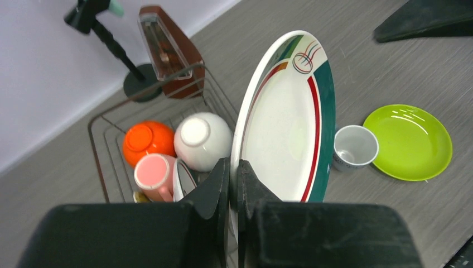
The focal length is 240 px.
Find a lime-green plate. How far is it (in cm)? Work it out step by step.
Position in the image: (416, 148)
Edge pixels: (400, 104), (419, 180)
Apparent size = sqrt((419 - 400)^2 + (180 - 104)^2) = 78 px
Physical size ≈ 14.8 cm
Distance from the camera = focal length * physical size / apparent size = 240 * 14.8 / 78 = 45.5 cm
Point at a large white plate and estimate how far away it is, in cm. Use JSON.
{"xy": [284, 130], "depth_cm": 21.6}
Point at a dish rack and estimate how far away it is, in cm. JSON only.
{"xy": [166, 110], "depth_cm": 56.5}
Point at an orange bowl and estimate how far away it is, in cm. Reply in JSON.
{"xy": [148, 139], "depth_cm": 45.3}
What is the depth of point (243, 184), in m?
0.102
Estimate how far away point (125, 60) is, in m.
0.512
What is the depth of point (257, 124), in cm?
18.5
